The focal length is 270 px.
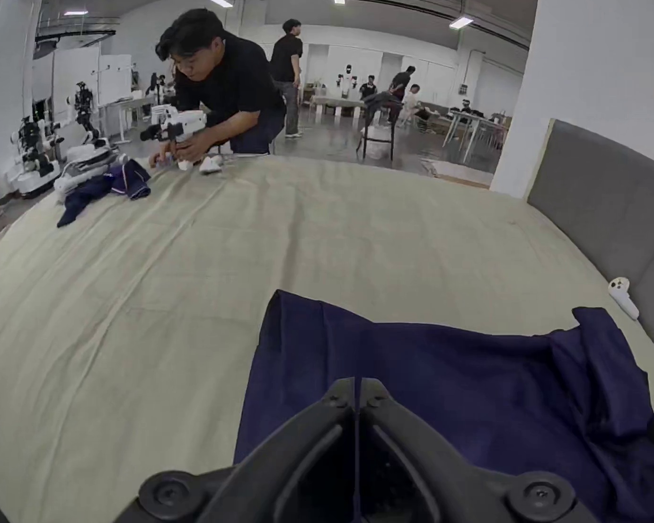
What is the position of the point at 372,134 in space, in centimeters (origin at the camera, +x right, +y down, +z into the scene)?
(48.9, -145.6, 282.3)

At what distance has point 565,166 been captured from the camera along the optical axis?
2.205 feet

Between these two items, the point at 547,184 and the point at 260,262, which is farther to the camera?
the point at 547,184

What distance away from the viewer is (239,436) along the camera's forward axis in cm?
20.3

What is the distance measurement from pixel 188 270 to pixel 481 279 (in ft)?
1.652

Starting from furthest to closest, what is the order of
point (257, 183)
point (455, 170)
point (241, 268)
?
point (455, 170) > point (257, 183) > point (241, 268)

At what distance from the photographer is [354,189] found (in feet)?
2.341

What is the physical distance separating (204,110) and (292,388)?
125.6cm

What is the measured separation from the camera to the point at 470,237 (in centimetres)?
56.2

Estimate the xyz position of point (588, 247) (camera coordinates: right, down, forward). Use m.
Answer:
(0.816, -0.054, 0.573)

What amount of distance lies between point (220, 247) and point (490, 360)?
1.462ft

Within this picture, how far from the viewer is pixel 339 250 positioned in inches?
18.47

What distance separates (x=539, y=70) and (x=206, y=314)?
1.655 metres

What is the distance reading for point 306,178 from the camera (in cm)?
75.0

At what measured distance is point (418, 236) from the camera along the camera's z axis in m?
0.537

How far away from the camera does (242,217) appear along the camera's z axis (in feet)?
1.764

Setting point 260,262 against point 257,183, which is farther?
point 257,183

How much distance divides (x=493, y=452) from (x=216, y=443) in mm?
255

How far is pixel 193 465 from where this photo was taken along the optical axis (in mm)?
182

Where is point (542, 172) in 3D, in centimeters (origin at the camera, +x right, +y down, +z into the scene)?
(85.3, -37.2, 81.2)

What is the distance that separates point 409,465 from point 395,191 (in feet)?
2.432

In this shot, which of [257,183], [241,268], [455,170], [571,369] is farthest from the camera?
[455,170]
